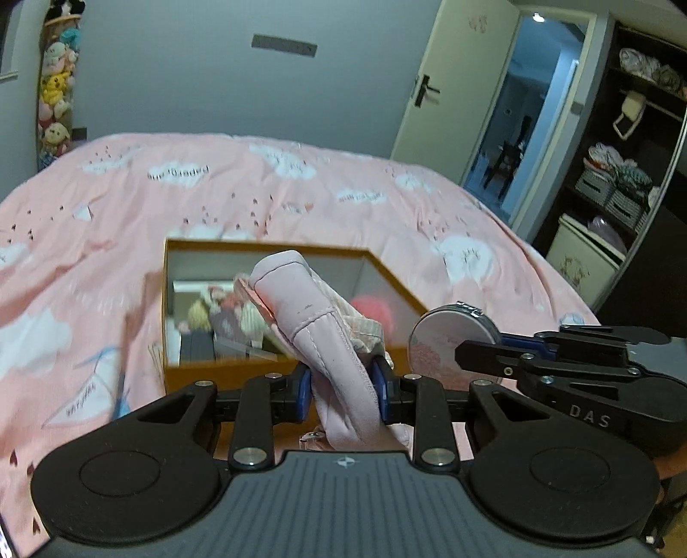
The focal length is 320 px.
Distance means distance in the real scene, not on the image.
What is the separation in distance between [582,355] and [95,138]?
2.50m

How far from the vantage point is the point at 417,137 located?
2.25m

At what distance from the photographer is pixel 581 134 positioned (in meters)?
1.55

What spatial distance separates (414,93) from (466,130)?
0.63m

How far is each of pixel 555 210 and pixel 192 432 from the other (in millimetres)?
2486

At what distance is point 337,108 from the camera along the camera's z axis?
2.00 meters

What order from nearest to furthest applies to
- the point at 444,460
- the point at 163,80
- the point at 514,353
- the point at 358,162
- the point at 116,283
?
the point at 444,460, the point at 514,353, the point at 116,283, the point at 358,162, the point at 163,80

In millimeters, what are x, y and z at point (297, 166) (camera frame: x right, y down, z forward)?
(-153, -388, 995)

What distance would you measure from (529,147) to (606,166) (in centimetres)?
159.1

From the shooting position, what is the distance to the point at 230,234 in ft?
1.82

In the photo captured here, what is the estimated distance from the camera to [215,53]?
1497 millimetres

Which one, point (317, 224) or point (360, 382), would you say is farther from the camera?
point (317, 224)

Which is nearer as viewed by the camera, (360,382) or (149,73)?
(360,382)

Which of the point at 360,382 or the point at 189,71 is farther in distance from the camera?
the point at 189,71

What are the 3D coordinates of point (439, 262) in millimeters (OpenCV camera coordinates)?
(188, -44, 610)

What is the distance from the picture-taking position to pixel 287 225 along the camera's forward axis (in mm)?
599

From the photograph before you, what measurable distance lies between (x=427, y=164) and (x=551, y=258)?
1.23 metres

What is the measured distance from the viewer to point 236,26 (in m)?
1.43

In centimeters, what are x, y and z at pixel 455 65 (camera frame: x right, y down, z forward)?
(84.4, -165.9, 189.9)

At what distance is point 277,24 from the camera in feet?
4.96

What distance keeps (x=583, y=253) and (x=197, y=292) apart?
7.216ft

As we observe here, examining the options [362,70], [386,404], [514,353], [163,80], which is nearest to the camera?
[386,404]

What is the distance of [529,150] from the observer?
285.0cm
